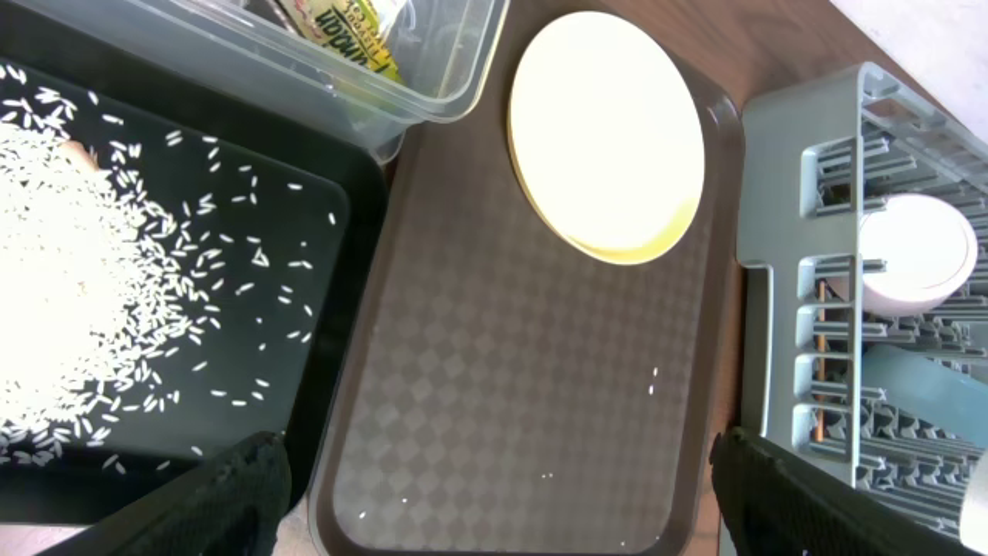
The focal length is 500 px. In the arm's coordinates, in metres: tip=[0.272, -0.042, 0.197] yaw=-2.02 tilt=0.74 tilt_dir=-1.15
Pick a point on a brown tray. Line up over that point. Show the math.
Brown tray: at (505, 448)
Where the gripper would land: (304, 369)
Gap right in the image ≈ 0.128 m
Gap up in the image ≈ -0.056 m
Image right, in the arm's axes = (cos(yaw), sin(yaw)) = (cos(-2.02), sin(-2.02)) = (-0.434, -0.901)
Image up, in the arm's axes = (-sin(yaw), cos(yaw)) = (0.901, -0.434)
Move = gap right × image right + gap up × image up = 0.128 × (-0.434, -0.901) + (-0.056) × (0.901, -0.434) = (-0.106, -0.091) m
Target = tip + move = (0.272, -0.042) + (-0.106, -0.091) = (0.166, -0.133) m
Distance to move = √((-0.106)² + (-0.091)²) = 0.140 m
Lined up before the move (within 0.02 m)? 0.140 ≥ 0.02, so no
